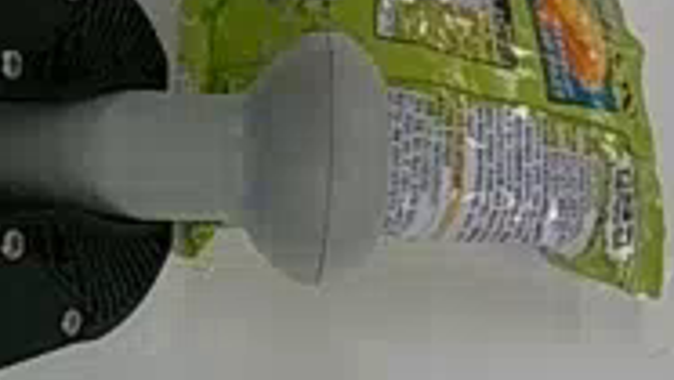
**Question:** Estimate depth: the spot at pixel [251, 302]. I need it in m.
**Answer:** 0.307m

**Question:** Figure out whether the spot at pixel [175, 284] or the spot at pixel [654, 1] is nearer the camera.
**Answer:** the spot at pixel [175, 284]

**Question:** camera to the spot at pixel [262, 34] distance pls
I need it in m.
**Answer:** 0.279m

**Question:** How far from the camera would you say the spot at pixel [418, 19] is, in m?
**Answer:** 0.291m

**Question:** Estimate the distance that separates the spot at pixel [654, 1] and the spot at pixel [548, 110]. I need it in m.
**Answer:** 0.184m

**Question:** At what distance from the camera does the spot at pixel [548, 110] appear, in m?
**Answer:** 0.314m

